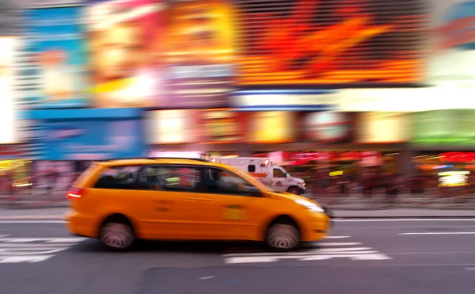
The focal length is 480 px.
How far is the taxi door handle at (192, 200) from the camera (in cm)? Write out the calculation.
Opposite edges: (184, 198), (198, 200)
True size ≈ 24.3 cm
Size in the image = sqrt((198 - 184)^2 + (200 - 198)^2) = 14 px
Depth = focal length * true size / size in the image = 480 * 24.3 / 14 = 833.1 cm
